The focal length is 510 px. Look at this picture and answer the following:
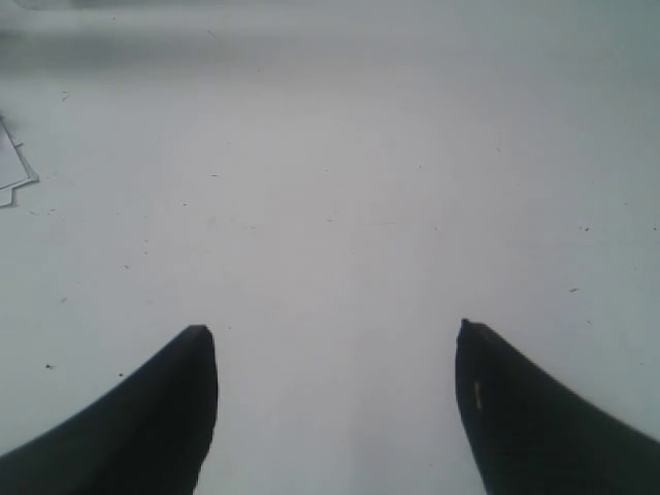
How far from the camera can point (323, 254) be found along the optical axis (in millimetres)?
331

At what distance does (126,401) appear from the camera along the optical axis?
3.28 inches

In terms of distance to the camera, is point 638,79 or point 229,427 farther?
point 638,79

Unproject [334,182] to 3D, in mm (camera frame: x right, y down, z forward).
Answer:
(5, -32, 377)

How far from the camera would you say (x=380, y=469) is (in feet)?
0.815

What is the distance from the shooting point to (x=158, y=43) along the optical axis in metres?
0.515

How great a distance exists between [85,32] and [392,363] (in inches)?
18.33

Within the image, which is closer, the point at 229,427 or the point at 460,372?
the point at 460,372

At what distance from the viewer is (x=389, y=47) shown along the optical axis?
520 millimetres

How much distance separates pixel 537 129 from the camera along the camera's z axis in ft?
1.389

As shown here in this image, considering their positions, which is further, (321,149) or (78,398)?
(321,149)

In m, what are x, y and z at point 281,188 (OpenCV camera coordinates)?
(-0.035, -0.027, 0.372)

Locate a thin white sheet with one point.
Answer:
(11, 171)

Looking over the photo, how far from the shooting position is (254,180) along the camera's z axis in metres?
0.377

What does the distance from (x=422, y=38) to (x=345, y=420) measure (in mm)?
412

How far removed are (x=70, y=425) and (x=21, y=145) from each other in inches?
15.48

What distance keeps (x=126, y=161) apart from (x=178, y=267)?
117mm

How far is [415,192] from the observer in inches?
14.53
